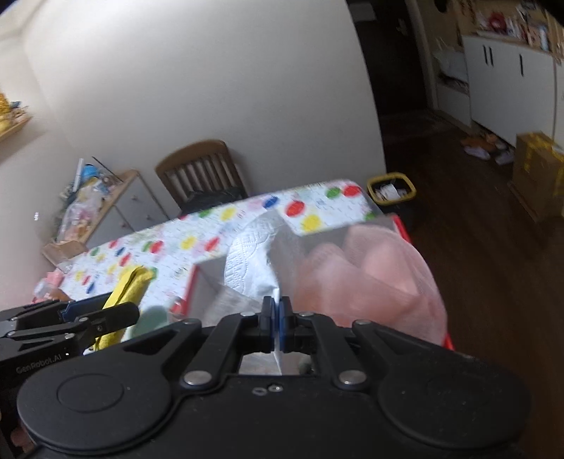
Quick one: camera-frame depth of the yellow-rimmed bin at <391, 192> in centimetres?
Seen from the camera, the yellow-rimmed bin at <391, 192> lies at a depth of 117.7 cm.

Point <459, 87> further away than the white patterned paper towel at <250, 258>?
Yes

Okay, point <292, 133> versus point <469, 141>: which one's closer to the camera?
Looking at point <292, 133> and point <469, 141>, the camera sits closer to point <292, 133>.

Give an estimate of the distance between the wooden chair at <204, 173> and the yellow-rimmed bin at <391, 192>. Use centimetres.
Measured point to point, the wooden chair at <204, 173> and the yellow-rimmed bin at <391, 192> are 92.4 cm apart.

